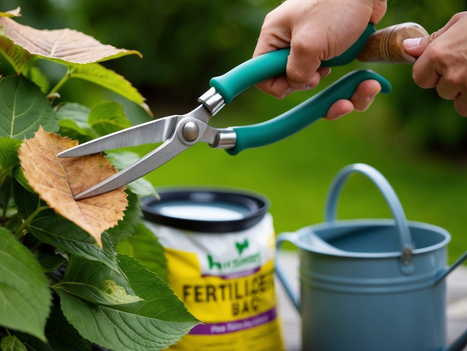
Judging true size, the larger of the yellowing leaf seen at 61,44 and the watering can rim is the watering can rim.
The object referred to as the gardening shears is roughly 31.3 cm long.
Between the watering can rim and the yellowing leaf seen at 61,44, the lens is nearest to the yellowing leaf.
The real-world length of the shear blade seen at 126,138 comes to approximately 9.4 cm.
Between the teal shear handle seen at 299,112 and the shear blade seen at 126,138, the one closer to the camera is the shear blade.
